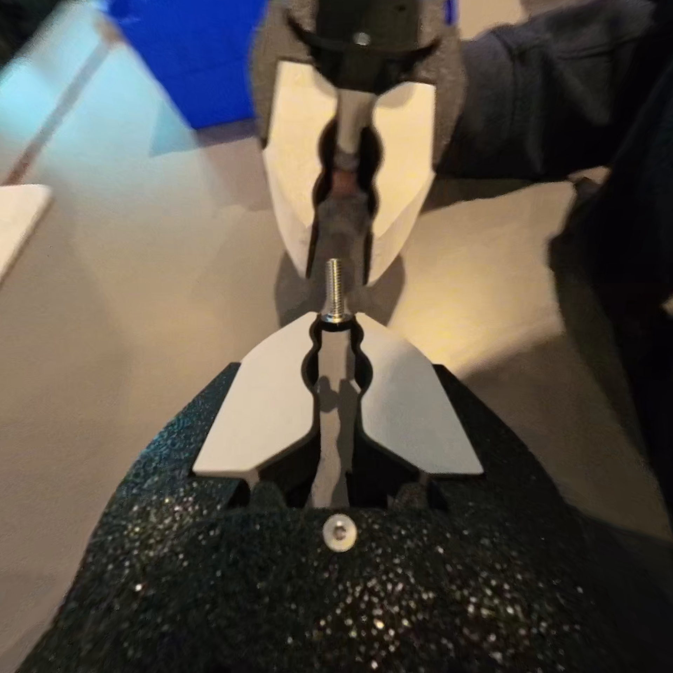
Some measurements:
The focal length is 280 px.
[INFO] range to the bolt at x=334, y=291: 12.0 cm.
[INFO] range to pixel x=16, y=483: 19.6 cm.
[INFO] range to pixel x=654, y=265: 14.4 cm.
[INFO] range to pixel x=223, y=445: 6.9 cm.
[INFO] range to pixel x=405, y=400: 8.1 cm.
